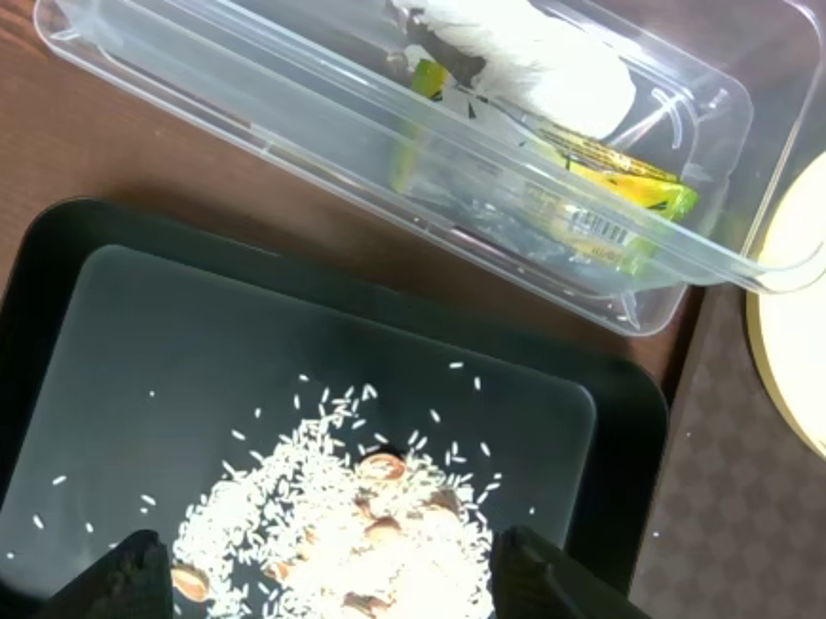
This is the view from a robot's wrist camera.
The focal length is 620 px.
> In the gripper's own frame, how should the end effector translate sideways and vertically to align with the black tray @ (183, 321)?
6.4 cm left; 4.2 cm down
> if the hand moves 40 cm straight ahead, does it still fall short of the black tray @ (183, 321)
no
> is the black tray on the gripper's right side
no
